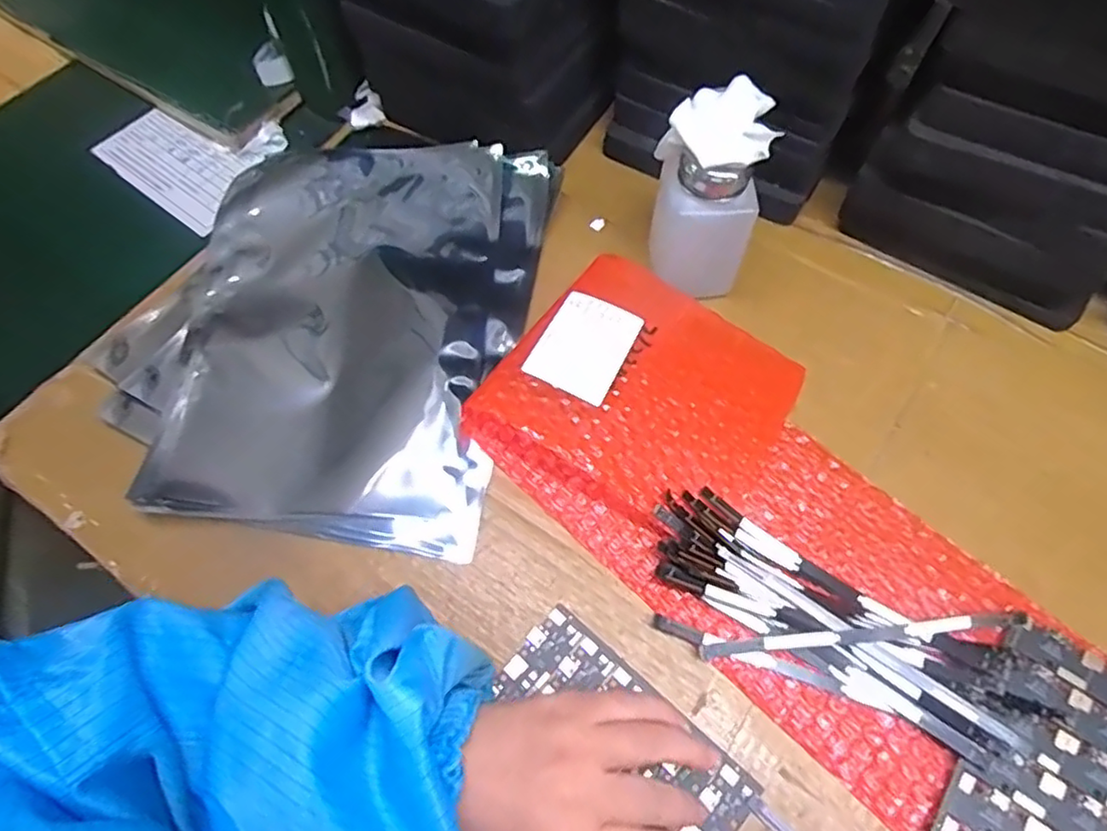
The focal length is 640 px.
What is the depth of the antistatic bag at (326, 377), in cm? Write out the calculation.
Edges: (102, 353), (509, 350)
True size ≈ 27.1 cm
Size in the image = sqrt((509 - 102)^2 + (353 - 350)^2) = 407 px
Distance from the camera = focal length * true size / size in the image = 640 * 27.1 / 407 = 42.6 cm
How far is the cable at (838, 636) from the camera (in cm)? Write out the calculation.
Edges: (655, 627), (1026, 622)
True size ≈ 19.6 cm
Size in the image = sqrt((1026 - 655)^2 + (627 - 622)^2) = 371 px
Distance from the camera = focal length * true size / size in the image = 640 * 19.6 / 371 = 33.8 cm
